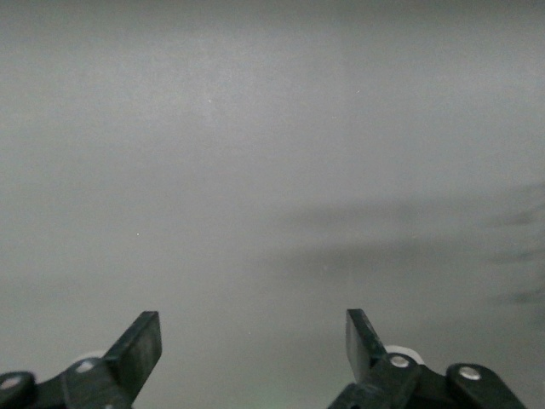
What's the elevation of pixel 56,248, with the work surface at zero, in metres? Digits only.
0.000
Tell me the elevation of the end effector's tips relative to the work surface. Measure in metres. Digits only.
0.382
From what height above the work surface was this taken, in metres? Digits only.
0.530
